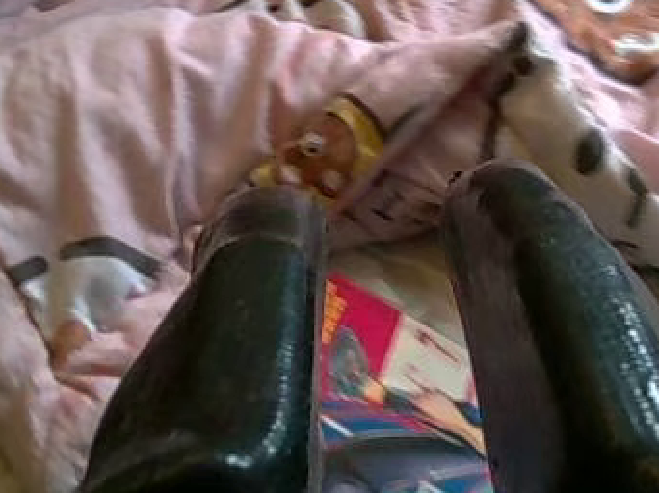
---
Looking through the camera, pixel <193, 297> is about 0.07 meters away.
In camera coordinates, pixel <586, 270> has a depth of 0.07 meters.
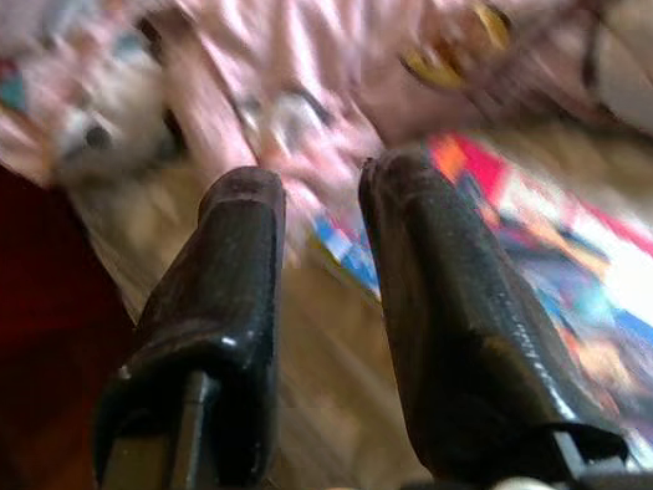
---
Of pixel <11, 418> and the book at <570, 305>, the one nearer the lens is the book at <570, 305>.
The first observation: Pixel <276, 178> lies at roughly 0.42 meters from the camera.
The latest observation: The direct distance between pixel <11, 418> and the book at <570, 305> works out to 0.85 meters.
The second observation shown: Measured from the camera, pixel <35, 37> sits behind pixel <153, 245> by 0.09 meters.
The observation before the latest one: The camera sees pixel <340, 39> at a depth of 0.45 meters.
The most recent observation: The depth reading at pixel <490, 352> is 0.07 meters.
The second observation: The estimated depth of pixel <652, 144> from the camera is 0.36 meters.
